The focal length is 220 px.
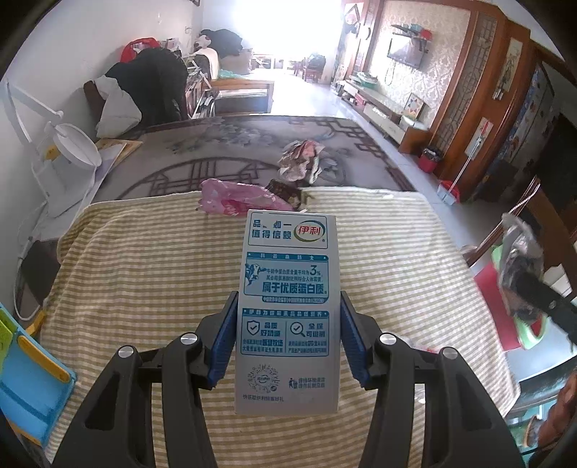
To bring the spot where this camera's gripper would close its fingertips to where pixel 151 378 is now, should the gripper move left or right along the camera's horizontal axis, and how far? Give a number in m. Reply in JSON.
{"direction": "left", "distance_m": 0.051}

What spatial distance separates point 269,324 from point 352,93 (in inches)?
150.13

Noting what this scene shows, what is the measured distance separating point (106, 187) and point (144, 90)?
41.6 centimetres

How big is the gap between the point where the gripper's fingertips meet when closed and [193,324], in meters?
0.148

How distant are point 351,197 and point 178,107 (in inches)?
28.85

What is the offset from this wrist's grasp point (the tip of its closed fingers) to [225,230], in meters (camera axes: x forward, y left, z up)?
(0.171, 0.088, 0.051)

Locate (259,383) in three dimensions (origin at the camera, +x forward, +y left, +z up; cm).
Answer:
(8.6, 1.4, -6.4)

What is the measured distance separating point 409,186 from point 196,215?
44.4cm

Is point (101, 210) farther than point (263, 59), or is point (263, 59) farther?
point (263, 59)

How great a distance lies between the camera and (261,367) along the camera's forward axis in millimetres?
89

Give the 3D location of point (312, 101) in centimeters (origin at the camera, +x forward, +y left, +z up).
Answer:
(286.9, -35.2, 215.0)

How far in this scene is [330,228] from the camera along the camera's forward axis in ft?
0.395

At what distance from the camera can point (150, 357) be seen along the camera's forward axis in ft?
0.215

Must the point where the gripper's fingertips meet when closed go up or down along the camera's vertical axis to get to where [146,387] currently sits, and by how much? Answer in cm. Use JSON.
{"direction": "down", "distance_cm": 2.0}

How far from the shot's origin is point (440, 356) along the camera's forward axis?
0.062 metres

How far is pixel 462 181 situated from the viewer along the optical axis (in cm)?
172.0

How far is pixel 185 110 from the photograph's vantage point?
0.709 metres

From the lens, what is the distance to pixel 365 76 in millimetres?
2720

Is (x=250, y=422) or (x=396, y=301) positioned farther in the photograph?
(x=396, y=301)

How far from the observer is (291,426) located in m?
0.167

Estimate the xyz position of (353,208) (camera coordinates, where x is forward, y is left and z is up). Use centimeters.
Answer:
(36.4, -11.0, 5.9)

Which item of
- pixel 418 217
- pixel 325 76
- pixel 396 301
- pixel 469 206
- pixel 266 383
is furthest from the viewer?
pixel 325 76

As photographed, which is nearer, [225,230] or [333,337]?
[333,337]

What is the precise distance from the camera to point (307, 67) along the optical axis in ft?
11.783

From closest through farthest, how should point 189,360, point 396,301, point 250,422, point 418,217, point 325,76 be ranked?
1. point 189,360
2. point 250,422
3. point 396,301
4. point 418,217
5. point 325,76

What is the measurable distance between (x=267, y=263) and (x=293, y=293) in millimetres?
20

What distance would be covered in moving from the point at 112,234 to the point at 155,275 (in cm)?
12.2
